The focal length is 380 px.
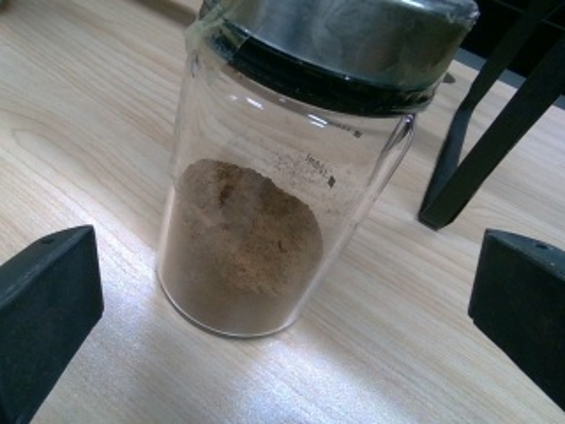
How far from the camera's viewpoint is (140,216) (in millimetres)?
151

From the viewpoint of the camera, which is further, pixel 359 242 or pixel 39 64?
pixel 39 64

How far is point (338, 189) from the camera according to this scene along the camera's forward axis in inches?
3.50

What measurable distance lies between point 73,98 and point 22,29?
0.274ft

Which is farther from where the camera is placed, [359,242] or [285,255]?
[359,242]

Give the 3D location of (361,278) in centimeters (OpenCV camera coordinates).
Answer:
(3.3, 2.8, 16.5)

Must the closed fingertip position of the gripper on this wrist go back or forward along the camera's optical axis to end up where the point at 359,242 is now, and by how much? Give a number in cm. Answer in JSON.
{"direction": "forward", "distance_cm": 6.8}

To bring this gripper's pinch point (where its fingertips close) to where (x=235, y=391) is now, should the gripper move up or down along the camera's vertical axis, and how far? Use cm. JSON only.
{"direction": "down", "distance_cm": 4.6}

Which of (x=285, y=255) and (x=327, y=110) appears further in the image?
(x=285, y=255)

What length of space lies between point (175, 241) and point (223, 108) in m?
0.05

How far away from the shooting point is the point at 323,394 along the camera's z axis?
0.12 m

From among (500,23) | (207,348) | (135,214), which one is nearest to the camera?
(207,348)

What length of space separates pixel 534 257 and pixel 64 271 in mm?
91

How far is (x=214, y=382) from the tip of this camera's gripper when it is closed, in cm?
4.8

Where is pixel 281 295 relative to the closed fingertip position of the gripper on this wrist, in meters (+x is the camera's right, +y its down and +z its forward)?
(0.000, 0.017, 0.003)

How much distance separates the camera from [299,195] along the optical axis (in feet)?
0.29

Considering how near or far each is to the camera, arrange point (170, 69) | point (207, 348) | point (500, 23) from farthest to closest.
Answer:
point (500, 23)
point (170, 69)
point (207, 348)

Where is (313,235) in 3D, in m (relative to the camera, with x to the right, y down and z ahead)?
(0.008, 0.006, 0.098)

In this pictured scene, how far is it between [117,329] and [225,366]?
0.04m

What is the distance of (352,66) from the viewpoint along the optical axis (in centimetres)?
6.6

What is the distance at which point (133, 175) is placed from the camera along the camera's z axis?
166mm

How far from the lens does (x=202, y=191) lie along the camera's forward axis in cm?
9.4

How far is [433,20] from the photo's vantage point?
63 millimetres

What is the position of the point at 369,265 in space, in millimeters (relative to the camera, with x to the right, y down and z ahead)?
(38, 24, 172)

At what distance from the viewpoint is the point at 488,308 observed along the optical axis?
89 mm

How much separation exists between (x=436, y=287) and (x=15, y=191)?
181mm
